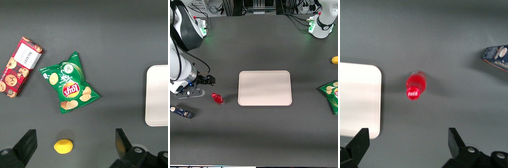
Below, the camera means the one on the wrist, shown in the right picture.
Which one is more in the foreground, the spot at (411,98) or the spot at (440,37)? Answer: spot at (411,98)
What's the distance between the small red-capped coke bottle at pixel (414,85) and the spot at (440,37)? [inches] Roughly is fine. Answer: 9
Report the depth value at the spot at (494,8). [inches] Roughly is fine. Answer: 16
Which sits further from the lens, the spot at (403,59) or the small red-capped coke bottle at pixel (414,85)? Answer: spot at (403,59)
Let me know whether the spot at (404,153) is farther from the camera than 10 inches. Answer: Yes.
So is the spot at (429,35) further from the camera than 20 inches, would you say? Answer: No.
